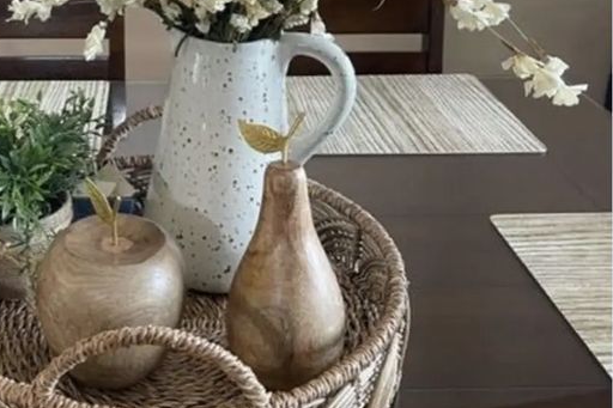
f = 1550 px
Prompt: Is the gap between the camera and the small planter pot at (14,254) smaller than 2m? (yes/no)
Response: yes

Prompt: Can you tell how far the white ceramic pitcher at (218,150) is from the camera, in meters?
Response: 1.364

